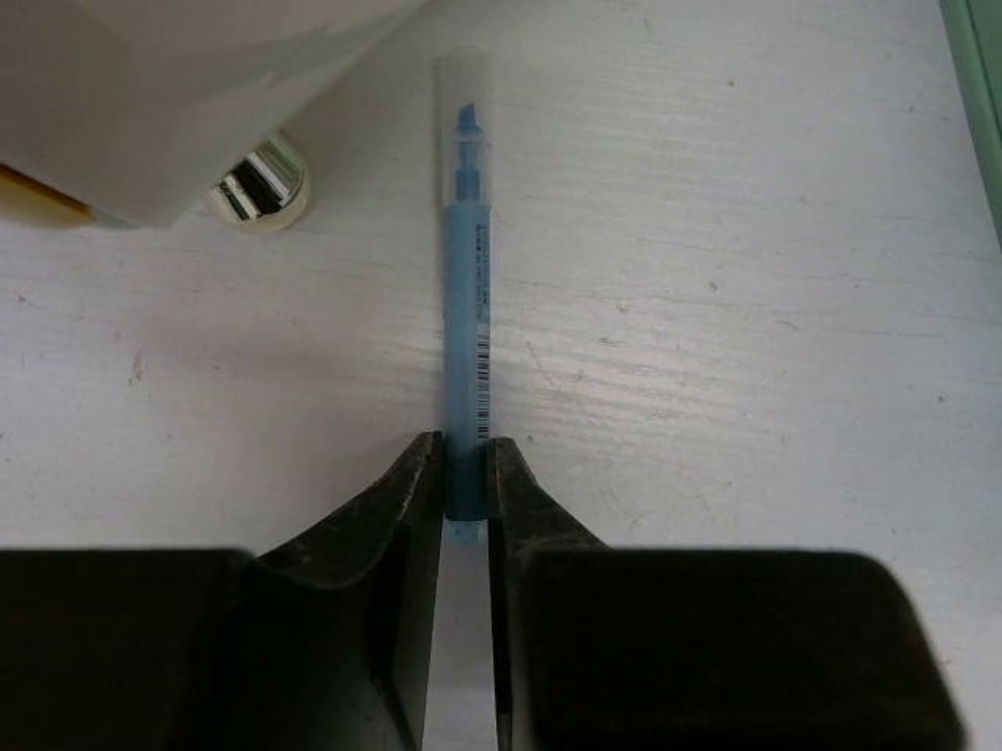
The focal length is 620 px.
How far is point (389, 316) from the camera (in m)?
0.154
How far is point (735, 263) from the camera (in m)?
0.159
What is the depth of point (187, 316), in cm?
15.2
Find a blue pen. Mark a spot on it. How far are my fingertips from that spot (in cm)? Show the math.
Where the fingertips would meet: pixel (466, 450), depth ≈ 14.9 cm
Blue pen: pixel (464, 71), depth ≈ 15.8 cm
Ahead = object depth - fingertip depth = 15.8 - 14.9 = 0.9 cm
Right of the fingertips ≈ -0.1 cm
Down from the fingertips ≈ -9.7 cm
Total distance = sqrt(ahead^2 + right^2 + down^2) = sqrt(0.9^2 + (-0.1)^2 + (-9.7)^2) = 9.7 cm
